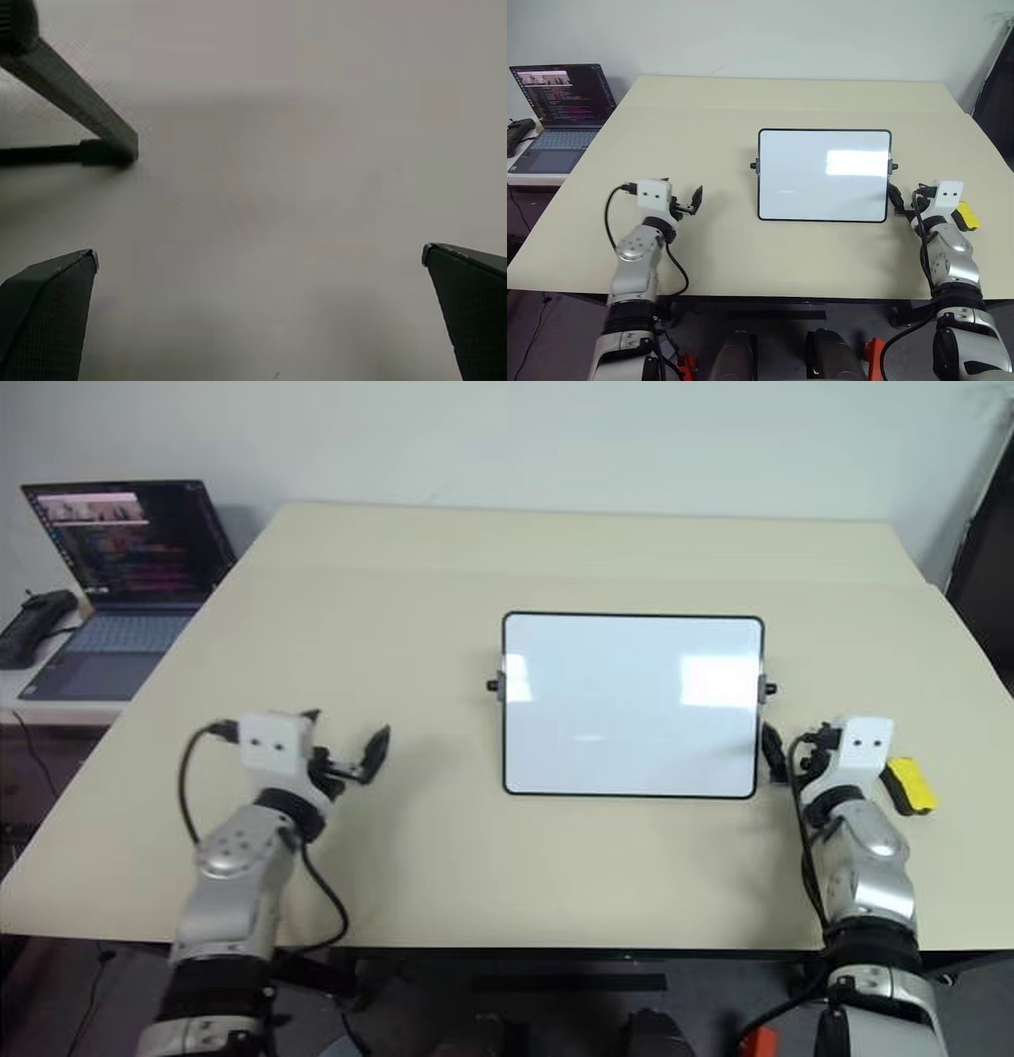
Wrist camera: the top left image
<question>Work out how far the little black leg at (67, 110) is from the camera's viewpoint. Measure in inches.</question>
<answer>5.5 inches</answer>
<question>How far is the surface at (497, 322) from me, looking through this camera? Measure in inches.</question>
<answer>3.2 inches</answer>
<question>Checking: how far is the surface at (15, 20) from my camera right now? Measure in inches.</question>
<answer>3.9 inches</answer>
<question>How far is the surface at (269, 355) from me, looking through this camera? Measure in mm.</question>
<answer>129 millimeters</answer>
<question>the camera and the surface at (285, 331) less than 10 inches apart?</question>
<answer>Yes</answer>
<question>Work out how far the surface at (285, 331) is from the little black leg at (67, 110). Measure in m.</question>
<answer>0.086 meters</answer>
